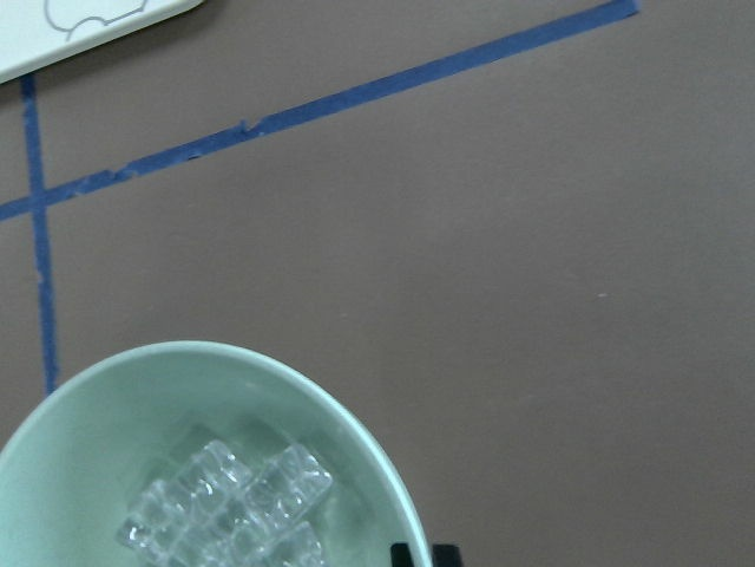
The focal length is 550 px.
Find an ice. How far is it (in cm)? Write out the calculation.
Pixel: (218, 514)
Opposite edges: (132, 503), (316, 503)
Size in the image = 316 - 132 = 184 px
Actual size ~ 7.0 cm
Distance = focal length * actual size / size in the image = 550 * 7.0 / 184 = 20.9 cm
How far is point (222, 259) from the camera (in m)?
0.279
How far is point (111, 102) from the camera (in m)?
0.308
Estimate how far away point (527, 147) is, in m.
0.252
